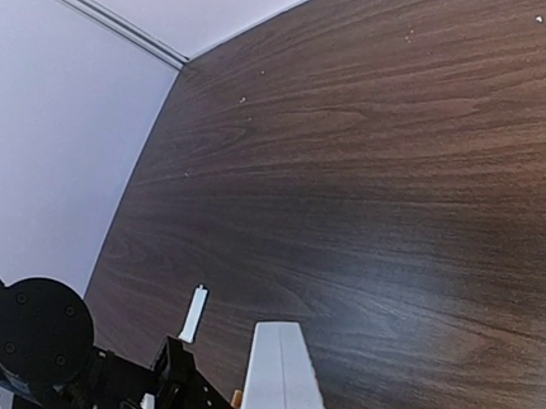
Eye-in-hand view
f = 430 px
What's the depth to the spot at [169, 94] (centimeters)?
About 91.0 centimeters.
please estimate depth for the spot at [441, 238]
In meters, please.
About 0.283 meters.
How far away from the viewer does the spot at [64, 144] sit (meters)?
About 0.827 meters.
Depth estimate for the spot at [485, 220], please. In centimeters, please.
About 26.1 centimeters.
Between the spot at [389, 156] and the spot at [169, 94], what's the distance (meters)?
About 0.676 meters.
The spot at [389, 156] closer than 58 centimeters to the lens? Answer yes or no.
Yes.
